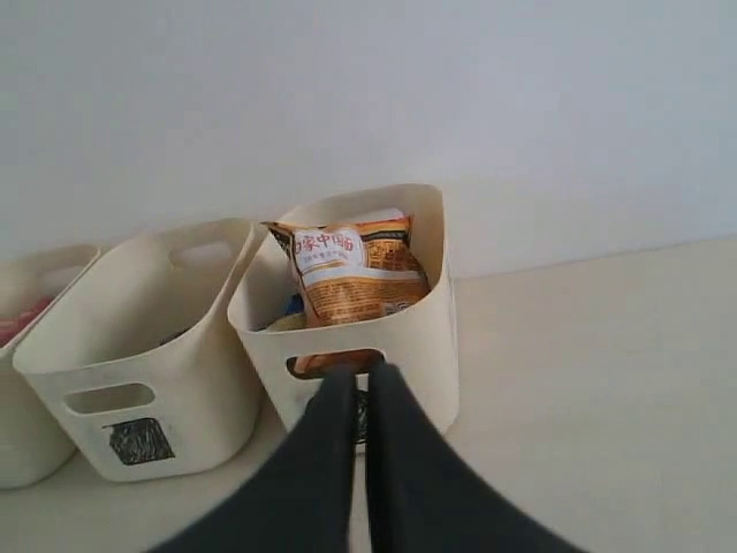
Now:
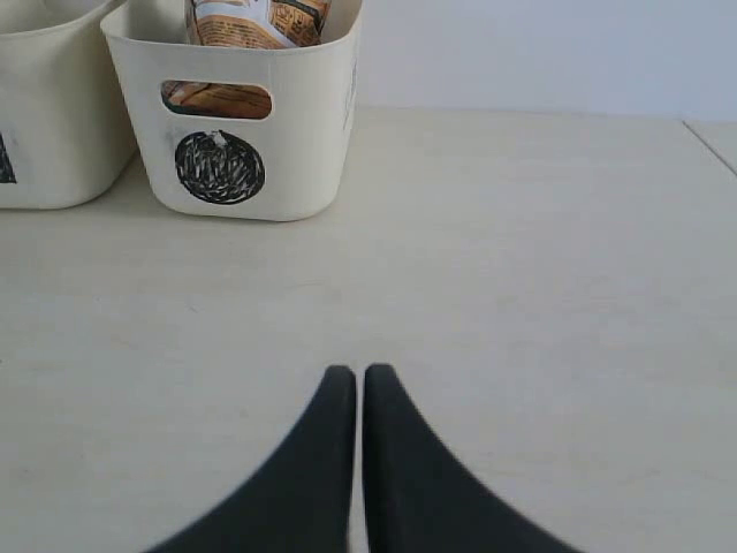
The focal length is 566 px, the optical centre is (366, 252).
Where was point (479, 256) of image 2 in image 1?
[626, 462]
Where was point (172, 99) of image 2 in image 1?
[296, 367]
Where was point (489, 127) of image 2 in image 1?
[594, 280]
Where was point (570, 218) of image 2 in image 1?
[713, 390]
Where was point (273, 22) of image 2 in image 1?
[369, 263]
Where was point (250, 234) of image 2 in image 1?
hidden
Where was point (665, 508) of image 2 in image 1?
out of view
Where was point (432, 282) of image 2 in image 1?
[583, 508]
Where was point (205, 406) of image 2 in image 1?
out of view
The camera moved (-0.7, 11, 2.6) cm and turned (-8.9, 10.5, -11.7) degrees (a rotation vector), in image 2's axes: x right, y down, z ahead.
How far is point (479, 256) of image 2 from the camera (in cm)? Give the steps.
Same point in image 1: (626, 462)
Lens distortion: small
Without the rotation = (626, 462) rotated by (8.9, -10.5, 11.7) degrees = (467, 391)
Parallax in y = 391 - 256 = 135 px
Pixels from centre = 391 - 252 = 139 px
Depth = (focal length * move down - pixels from centre * move ahead) / parallax = (566 * 11 - 139 * 2.6) / 135 = (6226 - 361.4) / 135 = 5864.6 / 135 = 43.4 cm
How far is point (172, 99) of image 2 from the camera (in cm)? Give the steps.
Same point in image 1: (296, 367)
Lens distortion: small
Without the rotation = (296, 367) rotated by (8.9, -10.5, 11.7) degrees = (176, 253)
Parallax in y = 253 - 99 = 154 px
Pixels from centre = 253 - 252 = 1 px
Depth = (focal length * move down - pixels from centre * move ahead) / parallax = (566 * 11 - 1 * 2.6) / 154 = (6226 - 2.6) / 154 = 6223.4 / 154 = 40.4 cm
